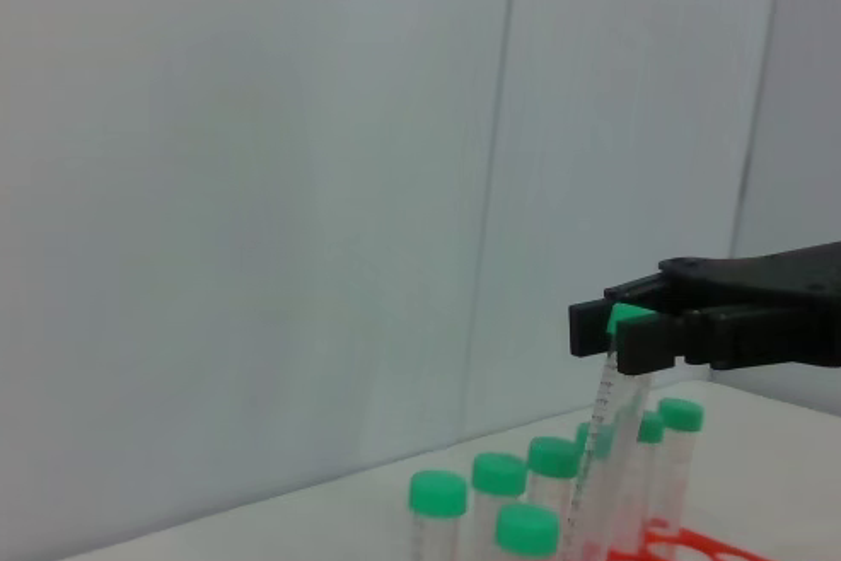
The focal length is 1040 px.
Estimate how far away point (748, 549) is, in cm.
62.6
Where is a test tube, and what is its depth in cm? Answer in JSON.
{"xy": [437, 493], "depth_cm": 36.7}
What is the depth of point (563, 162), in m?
0.758
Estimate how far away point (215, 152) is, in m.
0.541
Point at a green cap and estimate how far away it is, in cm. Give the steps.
Position in the image: (529, 527)
Opposite edges: (497, 531), (558, 531)
Size in pixels = 558 - 497 = 61 px
True size ≈ 2.0 cm
Depth = focal length × true size / size in pixels = 1040 × 2.0 / 61 = 34.1 cm
